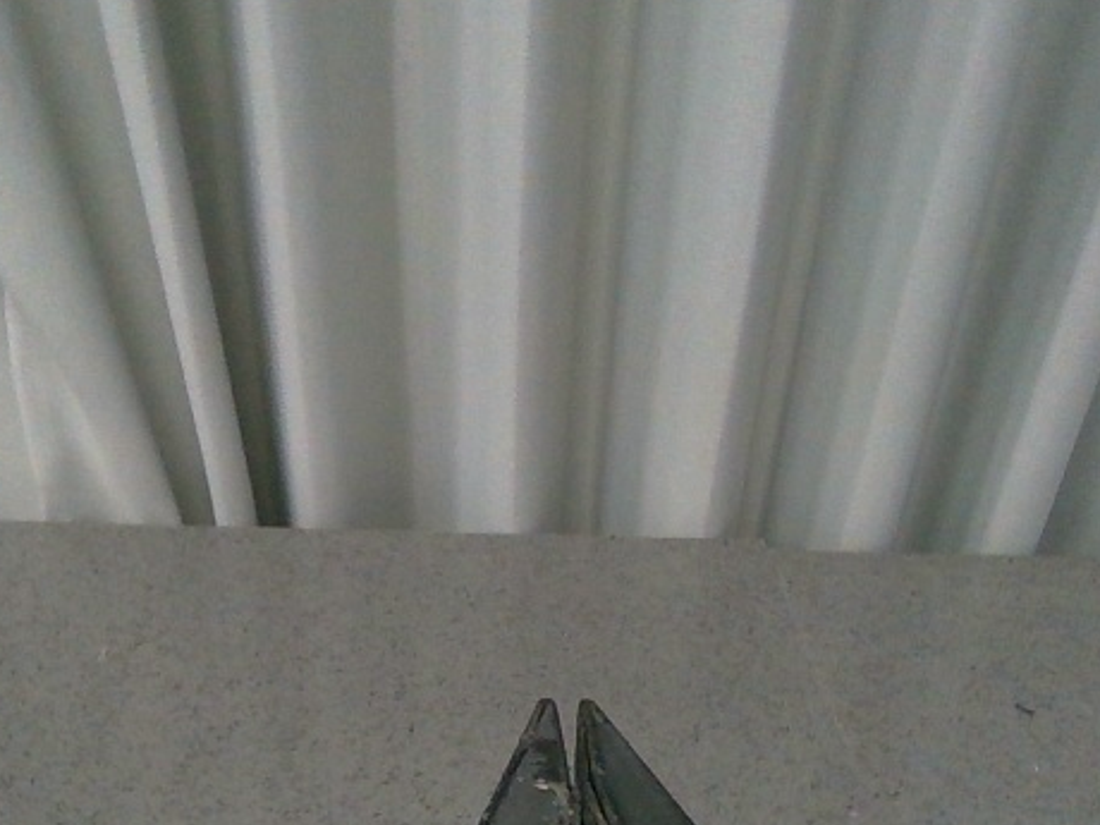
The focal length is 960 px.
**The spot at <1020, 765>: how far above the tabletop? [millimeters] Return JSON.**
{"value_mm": 0}

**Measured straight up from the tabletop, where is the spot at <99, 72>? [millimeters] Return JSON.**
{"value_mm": 294}

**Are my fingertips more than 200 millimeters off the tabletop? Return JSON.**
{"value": true}

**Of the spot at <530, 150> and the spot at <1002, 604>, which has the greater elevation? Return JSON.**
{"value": "spot at <530, 150>"}

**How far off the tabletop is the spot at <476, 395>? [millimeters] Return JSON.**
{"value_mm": 94}

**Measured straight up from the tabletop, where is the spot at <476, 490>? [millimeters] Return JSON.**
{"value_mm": 19}

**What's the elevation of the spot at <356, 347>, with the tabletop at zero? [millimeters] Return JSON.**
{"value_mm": 123}

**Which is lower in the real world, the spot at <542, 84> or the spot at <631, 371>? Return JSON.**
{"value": "spot at <631, 371>"}

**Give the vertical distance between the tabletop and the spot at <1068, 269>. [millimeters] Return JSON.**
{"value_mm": 192}

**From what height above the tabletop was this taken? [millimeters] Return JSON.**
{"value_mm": 353}

